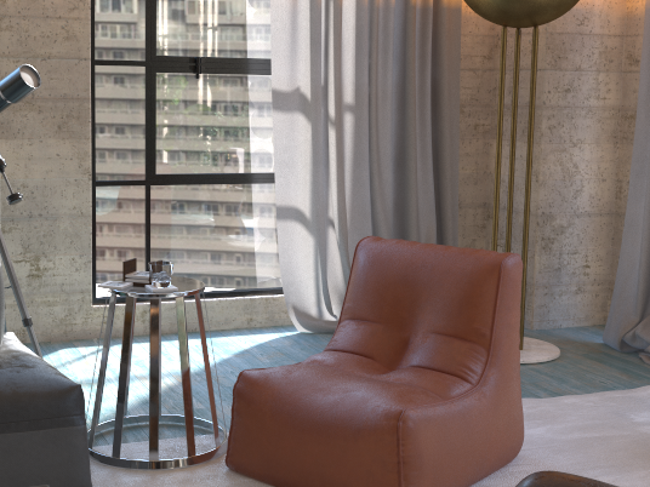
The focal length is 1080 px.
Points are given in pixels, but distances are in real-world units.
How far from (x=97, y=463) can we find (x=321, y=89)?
2.74 meters

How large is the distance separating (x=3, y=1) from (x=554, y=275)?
10.8 feet

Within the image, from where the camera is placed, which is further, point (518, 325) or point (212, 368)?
point (212, 368)

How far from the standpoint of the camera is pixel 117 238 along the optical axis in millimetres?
5660

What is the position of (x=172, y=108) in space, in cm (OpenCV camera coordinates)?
(-81, -72, 568)

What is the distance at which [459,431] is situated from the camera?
3511mm

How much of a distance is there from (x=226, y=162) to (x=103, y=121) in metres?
0.71

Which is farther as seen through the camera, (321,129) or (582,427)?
(321,129)

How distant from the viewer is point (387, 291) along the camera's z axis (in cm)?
399

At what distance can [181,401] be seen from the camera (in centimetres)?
454

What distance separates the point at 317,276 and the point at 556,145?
1.51m

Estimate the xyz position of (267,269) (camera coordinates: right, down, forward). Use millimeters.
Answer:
(-324, 146, 6033)

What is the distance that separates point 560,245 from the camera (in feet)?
20.0

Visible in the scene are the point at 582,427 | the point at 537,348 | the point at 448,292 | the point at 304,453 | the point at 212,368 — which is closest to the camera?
the point at 304,453

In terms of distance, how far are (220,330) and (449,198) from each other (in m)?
1.46

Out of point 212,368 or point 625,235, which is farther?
point 625,235

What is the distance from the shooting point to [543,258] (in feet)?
19.8

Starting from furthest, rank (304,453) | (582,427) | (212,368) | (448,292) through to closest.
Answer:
(212,368) → (582,427) → (448,292) → (304,453)

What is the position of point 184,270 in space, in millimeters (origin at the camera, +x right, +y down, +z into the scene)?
(-764, 148, 5839)

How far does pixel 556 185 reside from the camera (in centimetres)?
601

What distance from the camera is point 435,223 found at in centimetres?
602

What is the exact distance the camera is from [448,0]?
19.6ft

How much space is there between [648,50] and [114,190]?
9.44 feet
